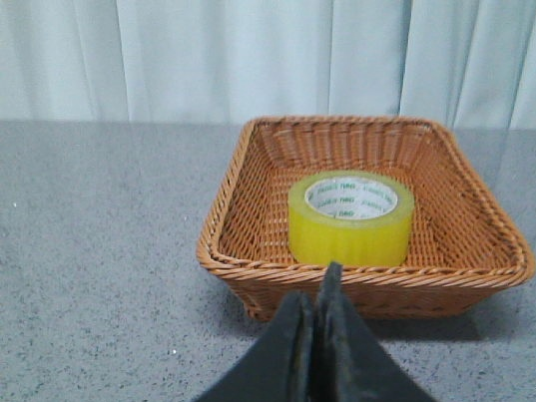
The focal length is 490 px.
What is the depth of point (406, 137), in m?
0.612
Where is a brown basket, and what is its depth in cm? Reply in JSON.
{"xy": [469, 253], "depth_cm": 41.7}
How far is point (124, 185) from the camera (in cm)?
58.5
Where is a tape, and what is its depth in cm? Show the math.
Location: (340, 223)
Endpoints: (288, 218), (411, 218)
Size in pixels = 411 - 288 = 123 px
Real size ≈ 10.2 cm
Distance from the camera = focal length * real size / size in pixels = 490 * 10.2 / 123 = 40.6 cm
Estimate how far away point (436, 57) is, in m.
0.748
